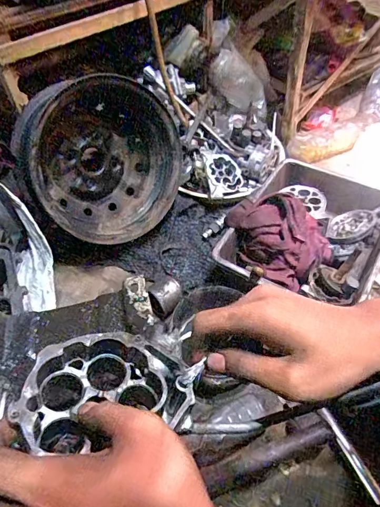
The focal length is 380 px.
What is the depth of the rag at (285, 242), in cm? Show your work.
Edges: (232, 208), (298, 291)
Actual span ≈ 22.7 cm
Span in pixels = √((298 − 232)² + (291 − 208)²) = 106 px
Distance from the camera = focal length × actual span / span in pixels = 380 × 22.7 / 106 = 81.4 cm
